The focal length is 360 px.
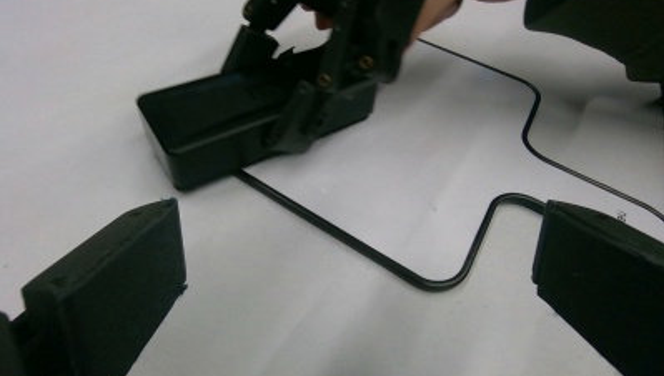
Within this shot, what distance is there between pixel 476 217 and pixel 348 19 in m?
0.118

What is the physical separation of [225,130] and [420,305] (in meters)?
0.119

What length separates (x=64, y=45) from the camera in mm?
256

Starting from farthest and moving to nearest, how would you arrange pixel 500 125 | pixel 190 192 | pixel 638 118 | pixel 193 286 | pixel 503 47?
1. pixel 503 47
2. pixel 638 118
3. pixel 500 125
4. pixel 190 192
5. pixel 193 286

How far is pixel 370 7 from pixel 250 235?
115 mm

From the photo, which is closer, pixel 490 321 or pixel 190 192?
pixel 490 321

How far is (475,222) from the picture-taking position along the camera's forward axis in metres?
0.189

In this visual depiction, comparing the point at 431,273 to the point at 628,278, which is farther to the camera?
the point at 431,273

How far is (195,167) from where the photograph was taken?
0.170m

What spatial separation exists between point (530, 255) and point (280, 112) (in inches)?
5.70

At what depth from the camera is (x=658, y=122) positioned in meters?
0.273

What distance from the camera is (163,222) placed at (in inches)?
3.16

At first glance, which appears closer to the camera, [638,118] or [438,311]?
[438,311]

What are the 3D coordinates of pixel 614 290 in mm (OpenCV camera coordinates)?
(51, 19, 66)

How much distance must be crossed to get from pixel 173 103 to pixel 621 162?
27.5cm

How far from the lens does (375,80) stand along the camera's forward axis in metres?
0.156

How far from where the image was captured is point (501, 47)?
325mm

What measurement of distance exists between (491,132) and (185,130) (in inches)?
7.40

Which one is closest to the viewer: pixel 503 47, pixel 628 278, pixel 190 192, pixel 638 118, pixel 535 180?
pixel 628 278

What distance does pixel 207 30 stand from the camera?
0.953 feet

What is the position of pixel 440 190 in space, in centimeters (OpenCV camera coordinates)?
(6.0, 0.1, 20.1)

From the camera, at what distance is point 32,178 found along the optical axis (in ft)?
0.591

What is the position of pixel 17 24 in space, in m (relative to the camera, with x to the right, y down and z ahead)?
(-0.237, -0.123, 0.266)
